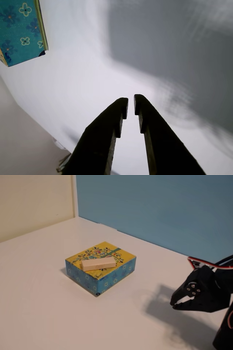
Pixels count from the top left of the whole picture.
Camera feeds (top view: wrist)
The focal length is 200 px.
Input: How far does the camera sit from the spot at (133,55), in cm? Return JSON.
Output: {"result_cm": 16.4}
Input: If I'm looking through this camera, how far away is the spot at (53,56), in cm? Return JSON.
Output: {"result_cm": 23.9}
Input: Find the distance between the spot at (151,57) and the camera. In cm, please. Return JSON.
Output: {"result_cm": 15.5}
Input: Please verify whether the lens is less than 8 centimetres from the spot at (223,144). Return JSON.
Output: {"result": false}
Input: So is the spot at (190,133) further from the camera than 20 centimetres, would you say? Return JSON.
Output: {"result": false}
